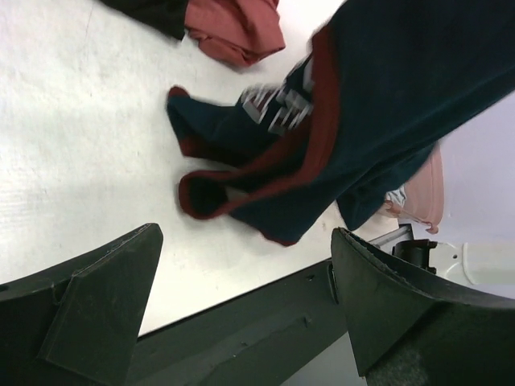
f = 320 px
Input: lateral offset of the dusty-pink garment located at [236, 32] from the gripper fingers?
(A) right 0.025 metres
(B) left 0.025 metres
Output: B
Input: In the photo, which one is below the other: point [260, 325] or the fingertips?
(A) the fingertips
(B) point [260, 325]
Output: B
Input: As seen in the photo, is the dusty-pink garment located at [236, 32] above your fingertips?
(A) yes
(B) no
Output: A
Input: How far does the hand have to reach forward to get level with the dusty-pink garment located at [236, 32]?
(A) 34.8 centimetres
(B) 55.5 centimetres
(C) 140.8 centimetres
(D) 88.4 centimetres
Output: A
